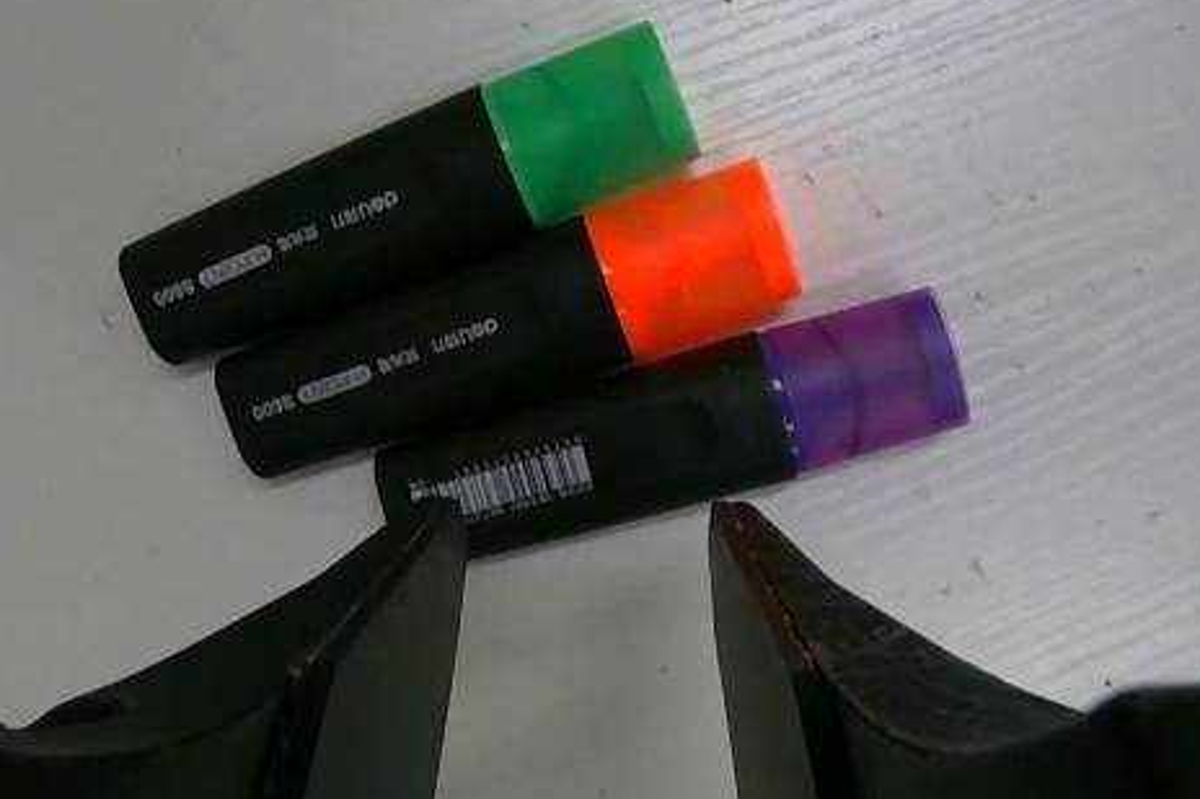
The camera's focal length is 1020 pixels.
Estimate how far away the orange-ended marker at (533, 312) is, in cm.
18.0
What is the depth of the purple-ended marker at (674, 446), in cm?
18.3
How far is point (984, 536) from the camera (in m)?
0.19
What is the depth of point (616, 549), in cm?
19.2
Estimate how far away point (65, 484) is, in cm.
19.3
